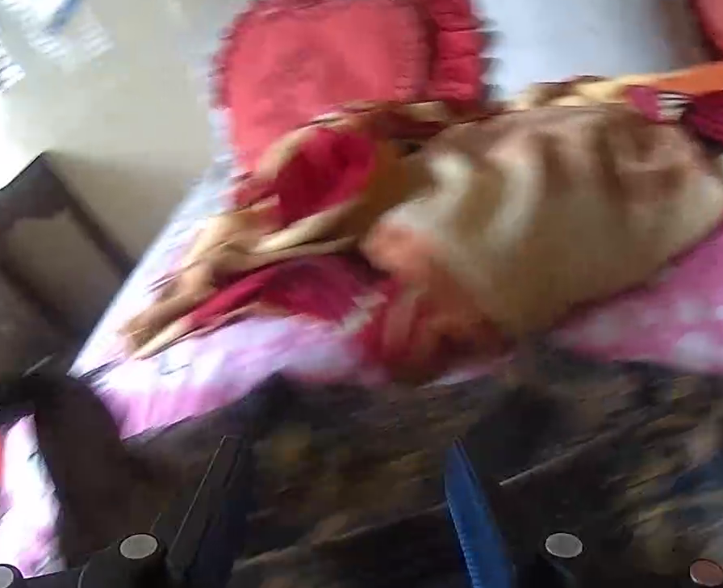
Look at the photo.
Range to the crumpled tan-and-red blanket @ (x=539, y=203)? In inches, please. 8.6
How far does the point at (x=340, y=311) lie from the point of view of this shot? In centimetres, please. 28.1
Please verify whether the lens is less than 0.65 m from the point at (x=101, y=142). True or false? False
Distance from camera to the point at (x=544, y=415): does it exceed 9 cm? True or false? True
